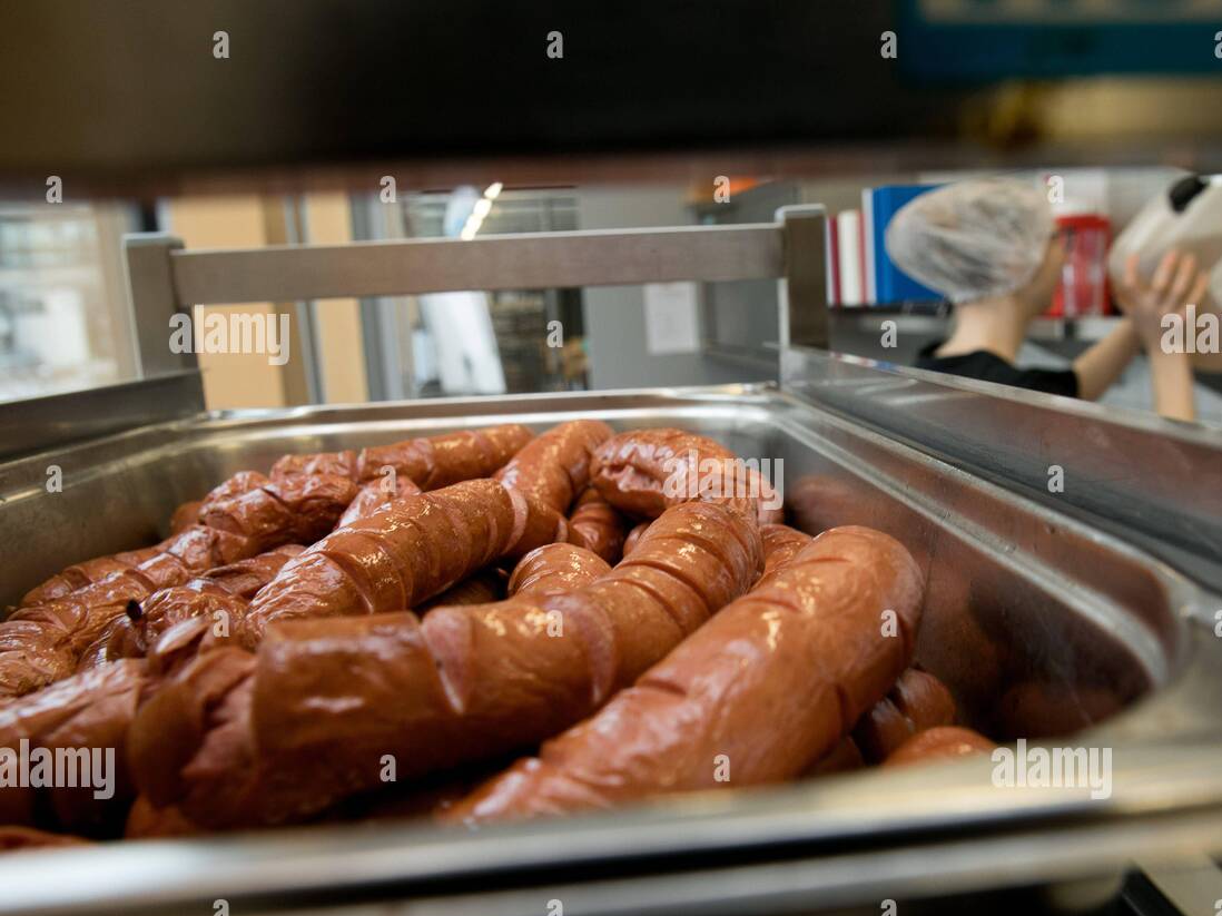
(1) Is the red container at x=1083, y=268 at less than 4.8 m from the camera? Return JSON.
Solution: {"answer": true}
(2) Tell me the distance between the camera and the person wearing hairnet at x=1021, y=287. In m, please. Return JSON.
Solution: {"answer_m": 1.94}
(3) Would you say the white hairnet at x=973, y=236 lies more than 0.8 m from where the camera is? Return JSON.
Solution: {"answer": true}
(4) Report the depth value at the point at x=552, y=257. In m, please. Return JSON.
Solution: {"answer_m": 1.45}
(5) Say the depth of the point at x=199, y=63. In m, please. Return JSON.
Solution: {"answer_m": 0.72}
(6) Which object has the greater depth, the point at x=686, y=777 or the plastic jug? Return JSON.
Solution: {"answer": "plastic jug"}
